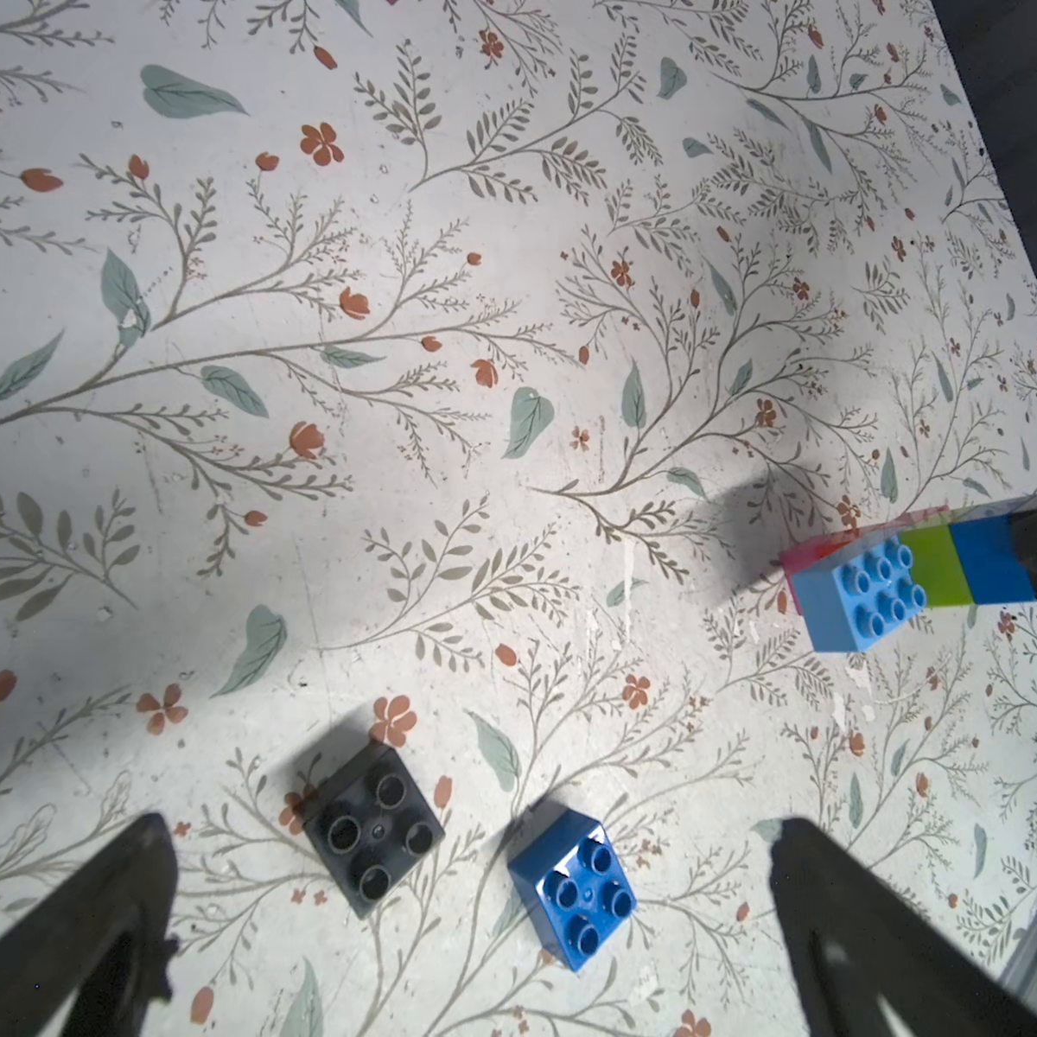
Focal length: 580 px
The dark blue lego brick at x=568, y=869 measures 3.5 cm across.
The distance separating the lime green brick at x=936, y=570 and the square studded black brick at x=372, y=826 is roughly 23.7 cm.
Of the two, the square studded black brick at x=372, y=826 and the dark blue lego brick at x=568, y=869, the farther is the dark blue lego brick.
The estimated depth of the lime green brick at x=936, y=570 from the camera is 23.8 cm.
